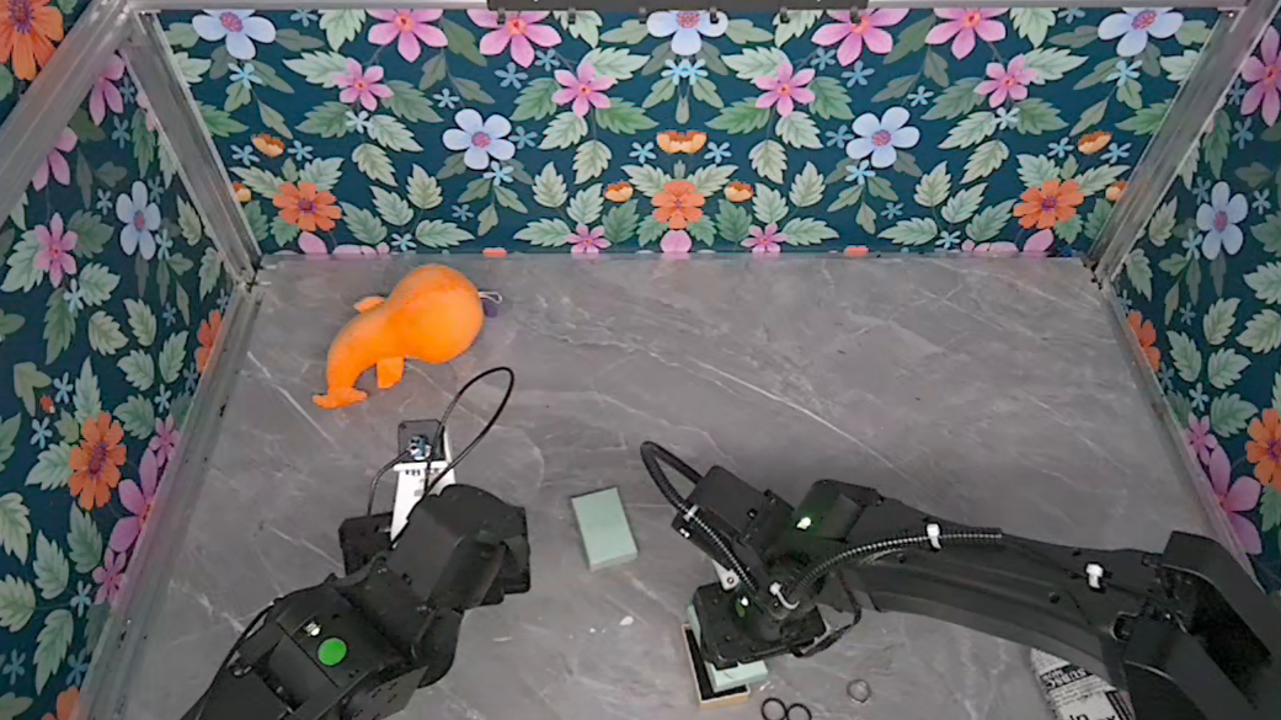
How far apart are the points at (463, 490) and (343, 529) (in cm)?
15.0
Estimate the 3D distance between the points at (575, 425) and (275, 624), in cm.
56.9
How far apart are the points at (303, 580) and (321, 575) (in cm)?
1.9
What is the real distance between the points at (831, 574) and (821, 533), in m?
0.030
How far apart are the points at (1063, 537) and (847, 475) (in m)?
0.236
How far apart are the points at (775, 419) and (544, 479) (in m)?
0.282
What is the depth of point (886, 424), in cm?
106.8
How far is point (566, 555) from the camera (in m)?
0.953
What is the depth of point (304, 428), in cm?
106.6
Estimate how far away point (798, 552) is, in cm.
61.7
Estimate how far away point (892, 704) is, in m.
0.861
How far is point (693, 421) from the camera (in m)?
1.063
